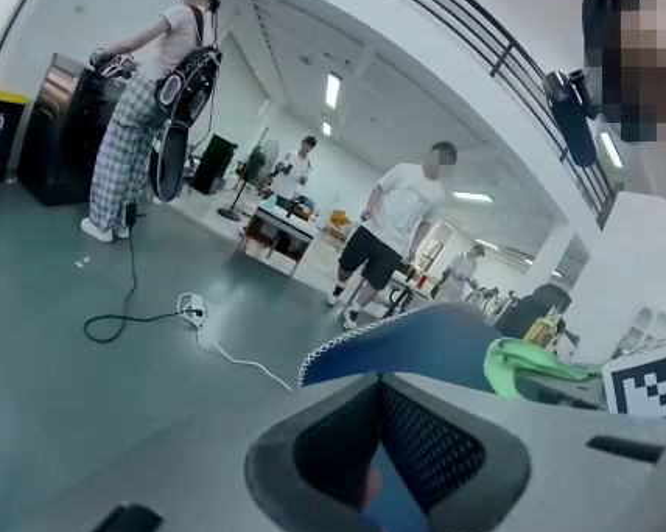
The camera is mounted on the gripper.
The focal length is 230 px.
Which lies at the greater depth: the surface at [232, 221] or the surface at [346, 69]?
the surface at [232, 221]
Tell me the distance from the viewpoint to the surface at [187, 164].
3.45 m
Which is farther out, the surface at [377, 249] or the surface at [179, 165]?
the surface at [377, 249]
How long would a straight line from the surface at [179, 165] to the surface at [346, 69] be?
2.82 m
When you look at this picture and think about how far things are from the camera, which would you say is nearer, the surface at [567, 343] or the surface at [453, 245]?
the surface at [567, 343]
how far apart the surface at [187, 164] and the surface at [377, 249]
3.57 m
